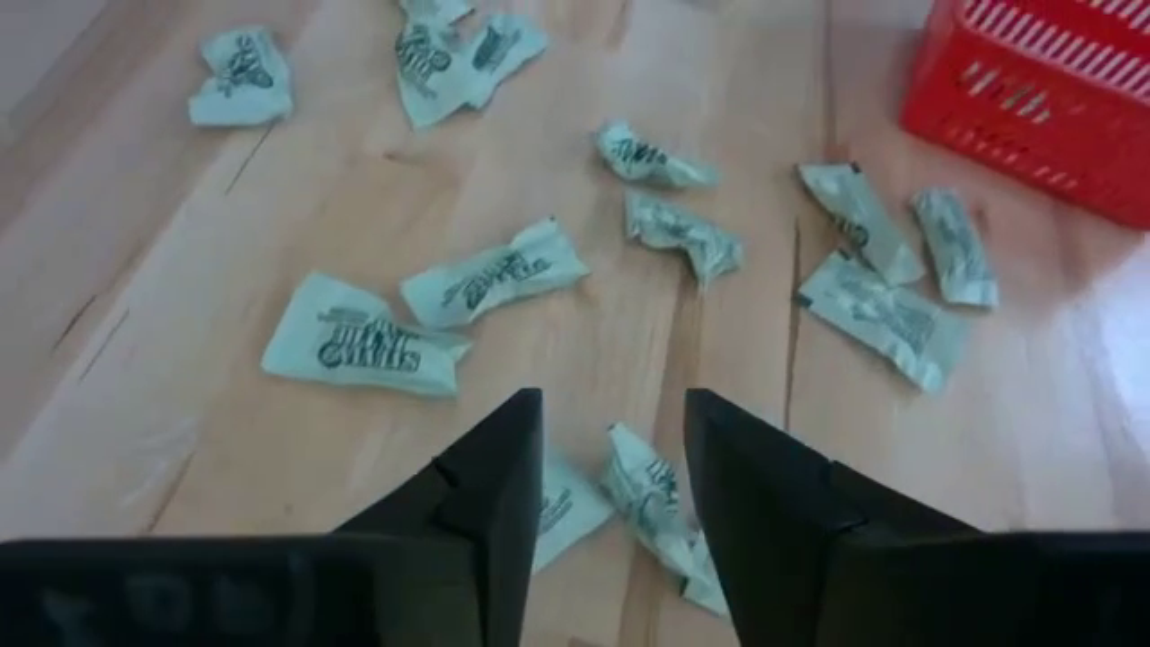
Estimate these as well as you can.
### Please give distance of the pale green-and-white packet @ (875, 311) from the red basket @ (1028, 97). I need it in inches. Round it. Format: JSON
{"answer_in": 4}

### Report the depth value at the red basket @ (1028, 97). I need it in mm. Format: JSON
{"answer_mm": 230}

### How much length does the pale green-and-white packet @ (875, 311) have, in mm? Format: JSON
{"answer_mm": 60}

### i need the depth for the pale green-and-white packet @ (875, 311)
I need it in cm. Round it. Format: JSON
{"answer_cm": 22}

